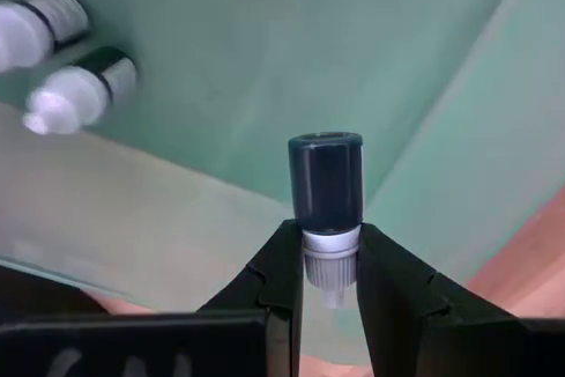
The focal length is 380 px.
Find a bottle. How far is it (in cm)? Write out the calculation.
Pixel: (91, 83)
Edge pixels: (64, 67), (94, 121)
Apparent span = √((94 − 64)² + (121 − 67)²) = 62 px
True span ≈ 1.8 cm
Distance from the camera = focal length × true span / apparent span = 380 × 1.8 / 62 = 11.0 cm
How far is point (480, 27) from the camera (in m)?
0.130
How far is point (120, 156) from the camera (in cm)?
16.9
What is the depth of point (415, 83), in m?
0.143
